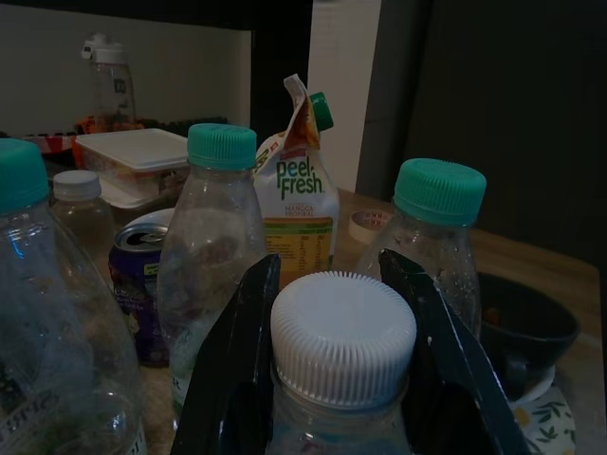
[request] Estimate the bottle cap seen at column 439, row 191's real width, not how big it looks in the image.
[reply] 2.9 centimeters.
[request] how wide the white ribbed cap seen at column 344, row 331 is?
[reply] 2.6 centimeters.
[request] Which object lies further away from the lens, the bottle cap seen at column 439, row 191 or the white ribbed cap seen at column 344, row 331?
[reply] The bottle cap.
